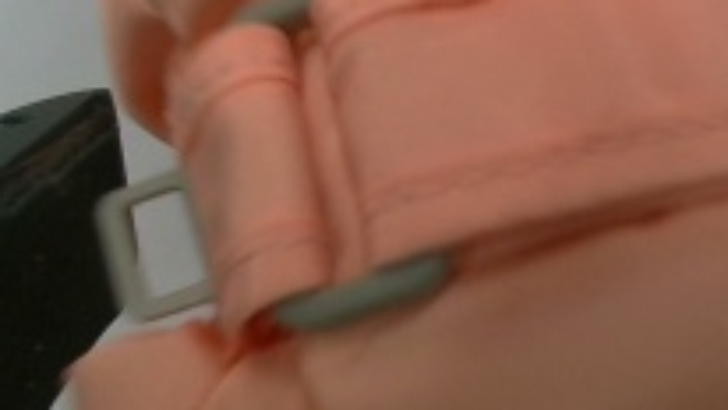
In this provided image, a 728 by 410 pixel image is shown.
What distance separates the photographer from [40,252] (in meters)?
0.07

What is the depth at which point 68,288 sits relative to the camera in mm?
79

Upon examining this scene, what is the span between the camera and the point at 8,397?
7.3cm

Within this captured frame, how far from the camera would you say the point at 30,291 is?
2.91 inches

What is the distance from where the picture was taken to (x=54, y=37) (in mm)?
158

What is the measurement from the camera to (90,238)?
3.20 inches

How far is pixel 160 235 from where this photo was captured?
0.15m
